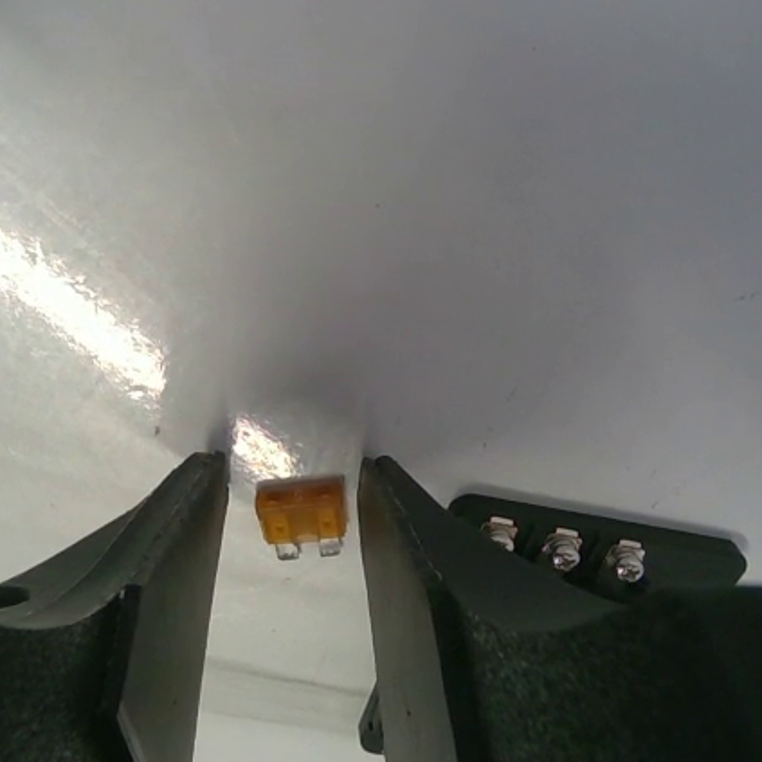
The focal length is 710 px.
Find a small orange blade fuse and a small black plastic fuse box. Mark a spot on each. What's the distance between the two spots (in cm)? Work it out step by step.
Small orange blade fuse: at (299, 508), depth ≈ 14.8 cm
Small black plastic fuse box: at (660, 552), depth ≈ 15.4 cm
Gap in the image plane ≈ 7.9 cm
Depth gap = 15.4 - 14.8 = 0.6 cm
Straight-line distance = √(gap in the image plane² + depth gap²) = √(7.9² + 0.6²) = 7.9 cm
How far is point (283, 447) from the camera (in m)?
0.146
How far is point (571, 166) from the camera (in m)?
0.119
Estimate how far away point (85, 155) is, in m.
0.118
